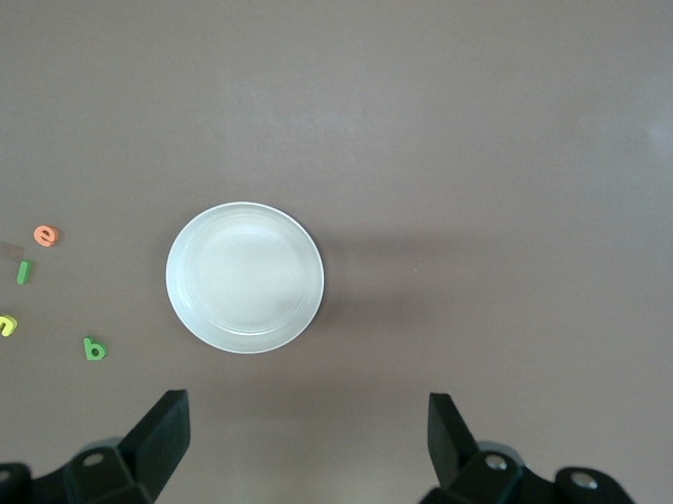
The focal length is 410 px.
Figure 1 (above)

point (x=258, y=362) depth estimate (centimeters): 56.3
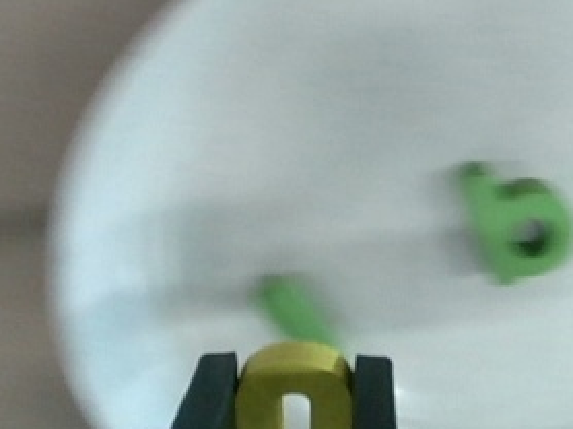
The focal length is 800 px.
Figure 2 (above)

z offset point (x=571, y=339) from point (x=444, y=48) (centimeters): 4.0
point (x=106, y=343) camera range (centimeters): 19.9
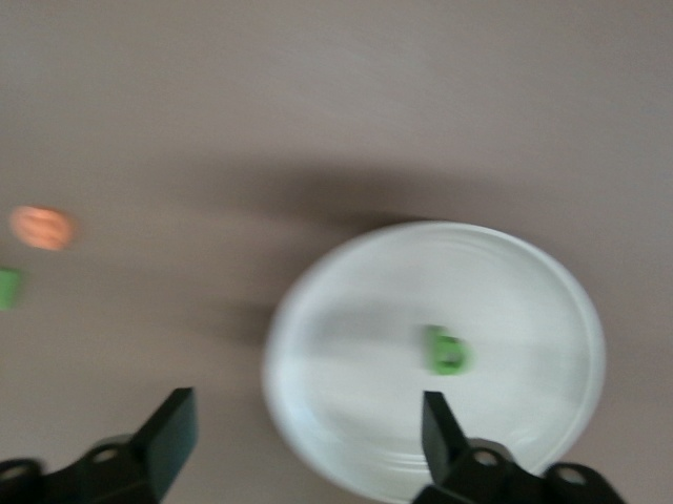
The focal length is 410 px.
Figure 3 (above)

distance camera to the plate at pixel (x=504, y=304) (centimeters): 24.9
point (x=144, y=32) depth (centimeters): 22.4
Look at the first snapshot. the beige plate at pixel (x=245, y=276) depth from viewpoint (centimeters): 53.5
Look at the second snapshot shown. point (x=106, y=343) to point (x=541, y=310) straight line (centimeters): 11.2
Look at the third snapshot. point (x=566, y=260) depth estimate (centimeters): 24.4
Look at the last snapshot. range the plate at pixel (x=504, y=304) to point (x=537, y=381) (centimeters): 5.8
